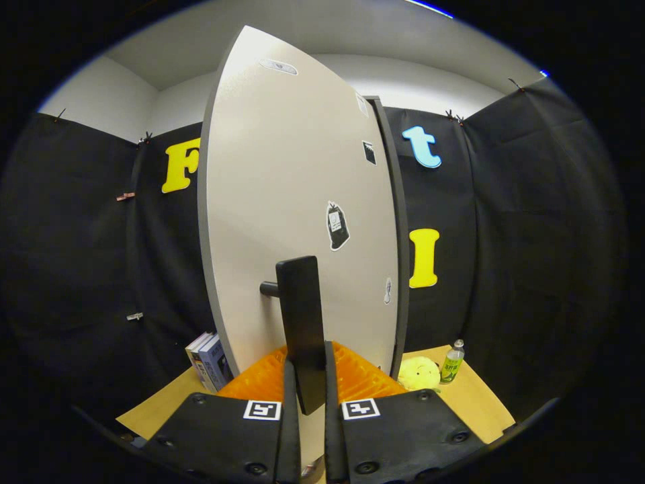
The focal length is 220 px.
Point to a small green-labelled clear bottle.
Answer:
(451, 363)

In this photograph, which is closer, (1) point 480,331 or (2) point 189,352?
(2) point 189,352

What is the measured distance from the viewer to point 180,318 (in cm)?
82.5

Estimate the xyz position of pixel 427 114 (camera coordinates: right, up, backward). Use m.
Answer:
(0.587, 0.812, -0.920)

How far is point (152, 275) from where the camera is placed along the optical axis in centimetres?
80.6

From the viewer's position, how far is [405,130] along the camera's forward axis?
3.006 feet

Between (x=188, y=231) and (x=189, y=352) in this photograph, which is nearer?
(x=189, y=352)

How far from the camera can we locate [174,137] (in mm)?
814

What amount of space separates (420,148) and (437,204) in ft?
1.08

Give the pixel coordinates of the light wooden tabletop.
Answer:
(476, 403)

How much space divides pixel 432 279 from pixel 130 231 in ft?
4.89

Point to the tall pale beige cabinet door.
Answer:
(287, 202)

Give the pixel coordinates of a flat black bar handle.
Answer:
(301, 323)

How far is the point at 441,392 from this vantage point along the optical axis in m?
0.44

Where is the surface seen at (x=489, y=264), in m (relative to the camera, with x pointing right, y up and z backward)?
(0.838, -0.117, -0.867)

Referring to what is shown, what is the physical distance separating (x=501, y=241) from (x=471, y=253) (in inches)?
7.56

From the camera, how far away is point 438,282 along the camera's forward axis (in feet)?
3.13

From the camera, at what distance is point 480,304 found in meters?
0.90

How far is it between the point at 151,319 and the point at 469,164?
1862 millimetres

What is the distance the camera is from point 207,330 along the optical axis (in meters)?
0.83

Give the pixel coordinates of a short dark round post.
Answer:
[269,289]
